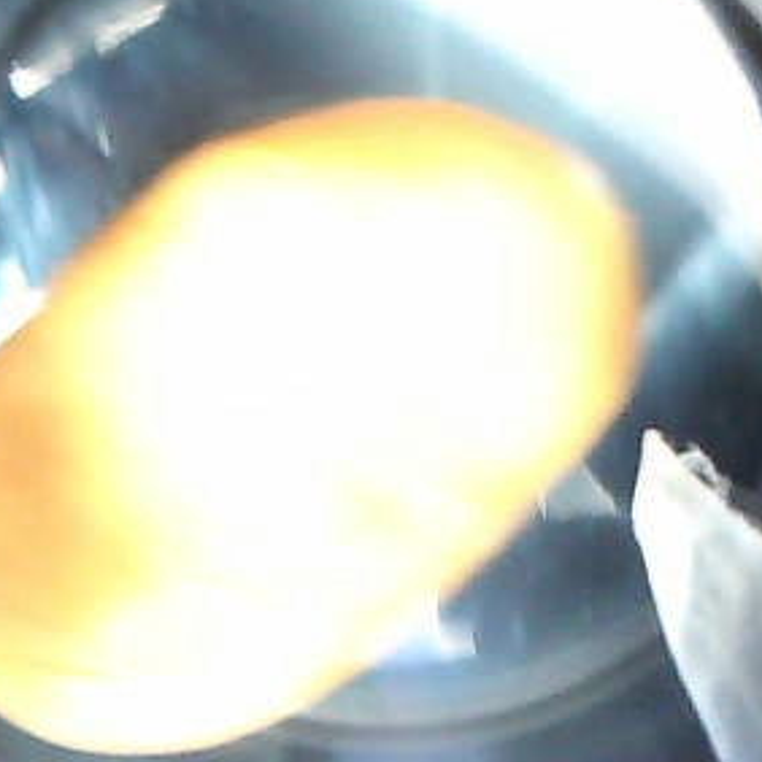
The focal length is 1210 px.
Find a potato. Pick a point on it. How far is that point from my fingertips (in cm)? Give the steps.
Where the fingertips would meet: pixel (255, 531), depth ≈ 12.3 cm
Potato: pixel (317, 371), depth ≈ 12.1 cm
Ahead = object depth - fingertip depth = 12.1 - 12.3 = -0.2 cm
Right of the fingertips ≈ 0.6 cm
Down from the fingertips ≈ -1.6 cm
Total distance = √(ahead² + right² + down²) = √((-0.2)² + 0.6² + (-1.6)²) = 1.7 cm
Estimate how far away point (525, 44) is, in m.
0.180
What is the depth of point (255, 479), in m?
0.122
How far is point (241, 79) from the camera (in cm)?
18.1
